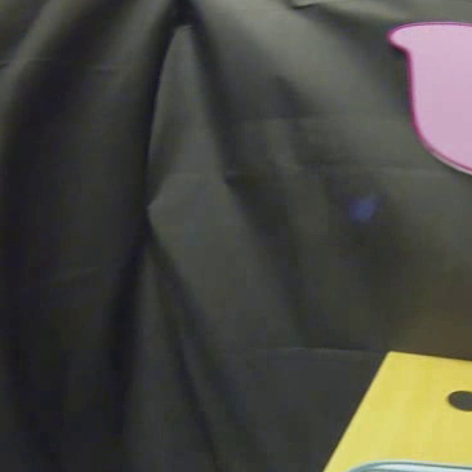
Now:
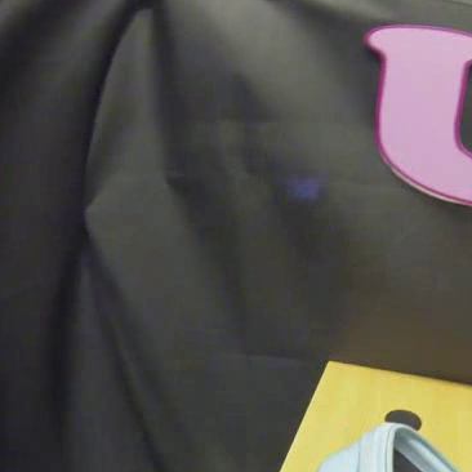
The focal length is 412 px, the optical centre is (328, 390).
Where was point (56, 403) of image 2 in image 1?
[116, 390]
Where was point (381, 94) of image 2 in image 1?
[411, 85]
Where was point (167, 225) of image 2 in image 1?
[225, 219]
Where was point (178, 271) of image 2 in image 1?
[238, 263]
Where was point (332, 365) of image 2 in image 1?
[392, 355]
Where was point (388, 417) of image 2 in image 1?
[450, 398]
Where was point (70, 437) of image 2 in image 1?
[129, 426]
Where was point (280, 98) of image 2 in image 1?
[321, 97]
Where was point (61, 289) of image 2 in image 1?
[124, 280]
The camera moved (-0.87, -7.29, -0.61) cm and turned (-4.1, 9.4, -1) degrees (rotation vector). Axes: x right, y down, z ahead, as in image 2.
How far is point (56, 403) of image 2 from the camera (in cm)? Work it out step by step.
Same point in image 1: (116, 390)
Lens distortion: too large to triangulate
Depth by eye ≈ 56.6 cm
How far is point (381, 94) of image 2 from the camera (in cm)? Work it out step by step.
Same point in image 1: (411, 85)
Lens distortion: too large to triangulate
Depth by eye ≈ 39.8 cm
